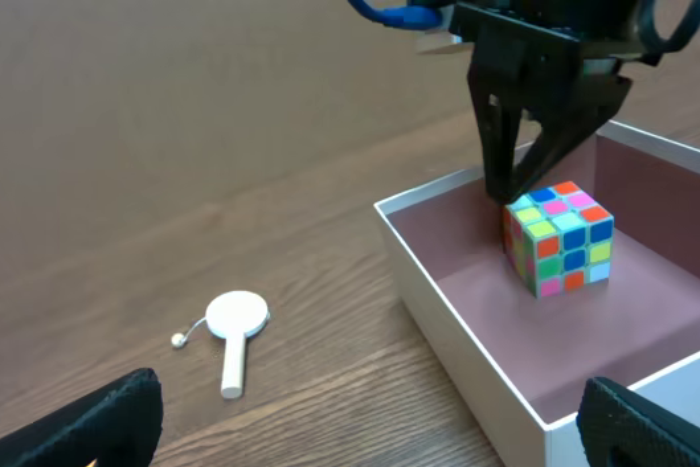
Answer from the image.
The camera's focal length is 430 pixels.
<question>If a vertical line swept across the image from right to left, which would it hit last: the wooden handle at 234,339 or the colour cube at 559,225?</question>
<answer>the wooden handle</answer>
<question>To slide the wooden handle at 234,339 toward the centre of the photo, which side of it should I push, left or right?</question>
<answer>left</answer>
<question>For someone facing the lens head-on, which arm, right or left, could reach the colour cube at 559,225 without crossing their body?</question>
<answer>left</answer>
